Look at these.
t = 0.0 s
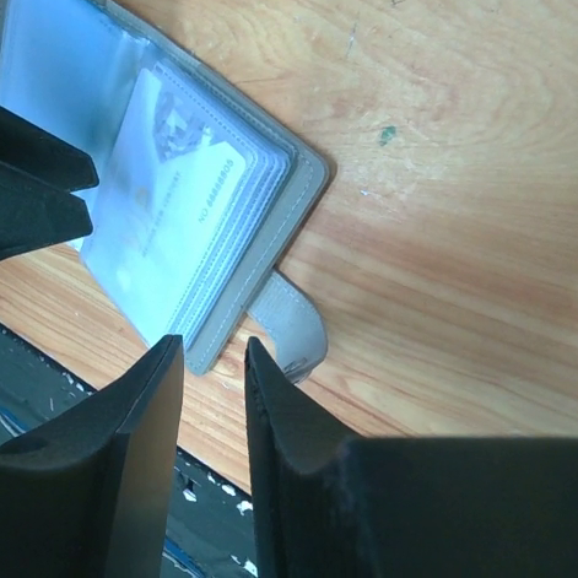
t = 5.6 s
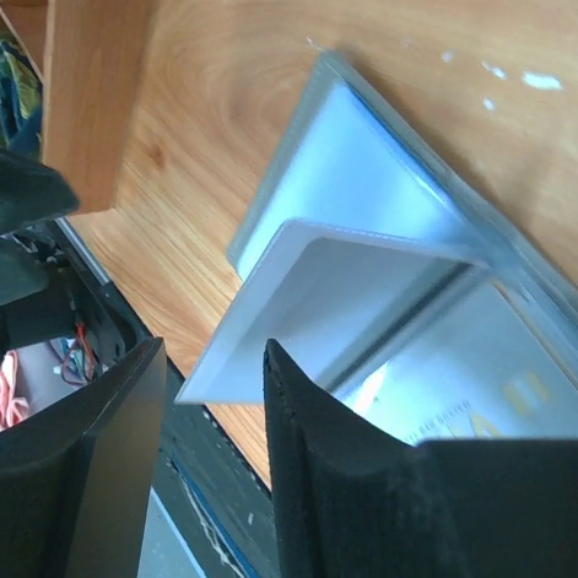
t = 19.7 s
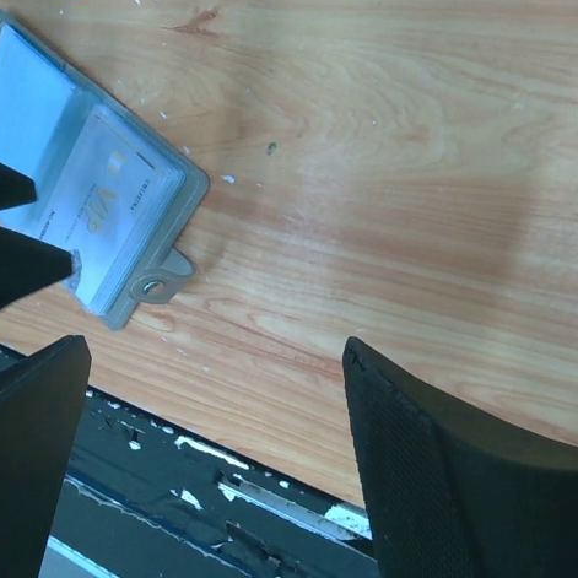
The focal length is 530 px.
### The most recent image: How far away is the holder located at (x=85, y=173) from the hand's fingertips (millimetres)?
approximately 158 millimetres

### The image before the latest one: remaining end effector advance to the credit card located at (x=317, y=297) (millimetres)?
approximately 6 millimetres

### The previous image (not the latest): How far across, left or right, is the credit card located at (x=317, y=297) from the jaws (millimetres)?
right 29 millimetres

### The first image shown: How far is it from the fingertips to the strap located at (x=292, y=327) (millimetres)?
approximately 42 millimetres

